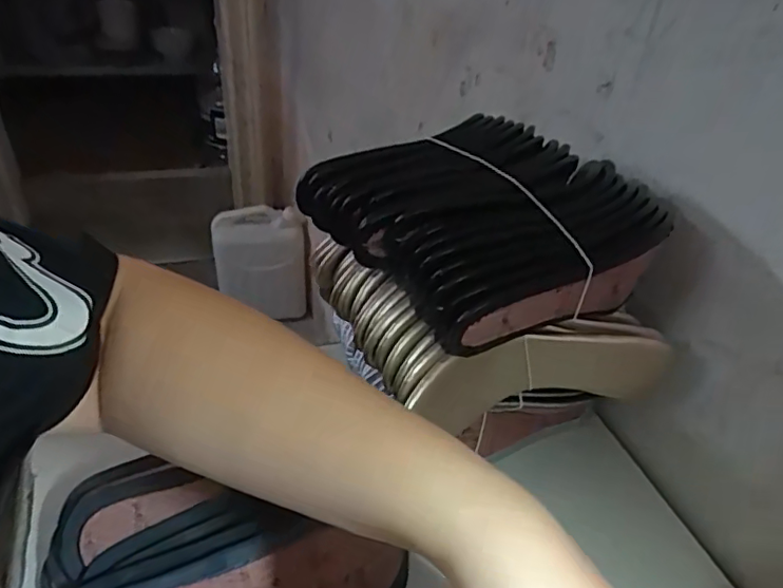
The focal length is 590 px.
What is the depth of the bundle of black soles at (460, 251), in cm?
43.5
